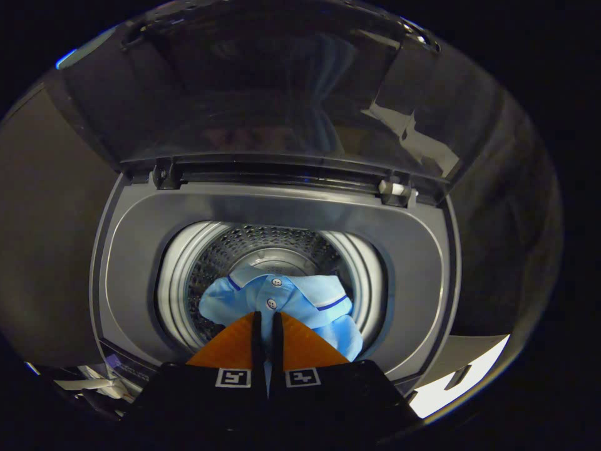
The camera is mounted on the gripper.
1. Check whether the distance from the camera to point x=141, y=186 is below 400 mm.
Yep
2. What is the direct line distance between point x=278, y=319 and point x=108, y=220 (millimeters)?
237 mm
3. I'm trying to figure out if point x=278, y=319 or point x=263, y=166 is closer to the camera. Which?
Point x=278, y=319
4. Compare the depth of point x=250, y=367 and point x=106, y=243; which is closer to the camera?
Point x=250, y=367
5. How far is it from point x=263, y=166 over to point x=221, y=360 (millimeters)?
214 mm
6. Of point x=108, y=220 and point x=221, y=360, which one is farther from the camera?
Point x=108, y=220
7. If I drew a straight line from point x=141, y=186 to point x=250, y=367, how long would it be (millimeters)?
254 mm
